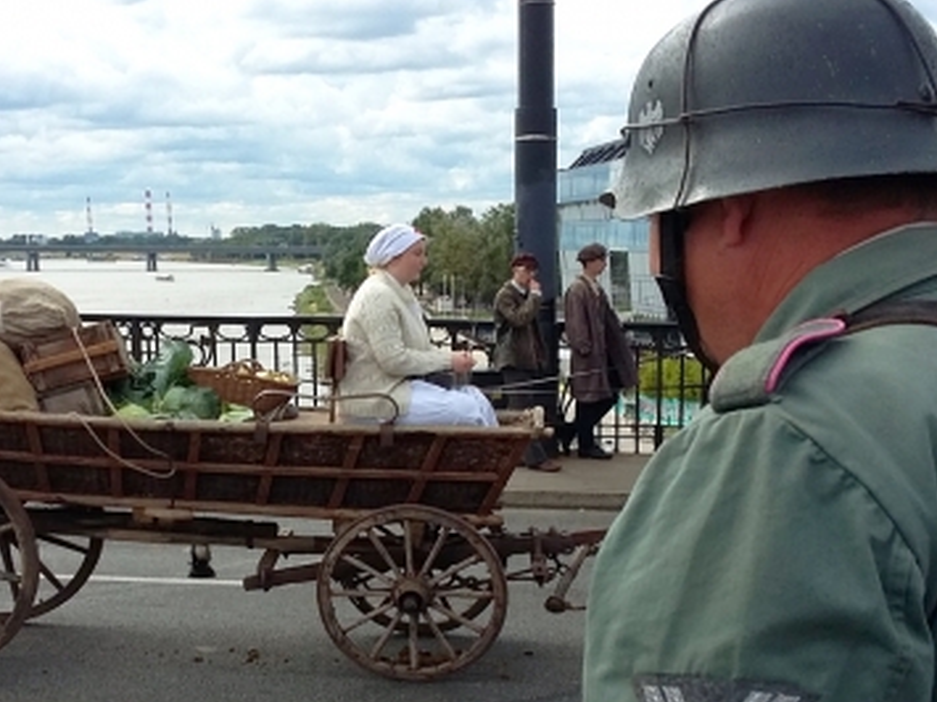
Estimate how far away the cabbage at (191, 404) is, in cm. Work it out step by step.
Opposite edges: (154, 402), (221, 403)
Physical size ≈ 29.8 cm
Size in the image = √((221 - 154)² + (403 - 402)²) = 67 px
Focal length ≈ 1690 px
Depth = focal length · physical size / size in the image = 1690 · 29.8 / 67 = 751.7 cm
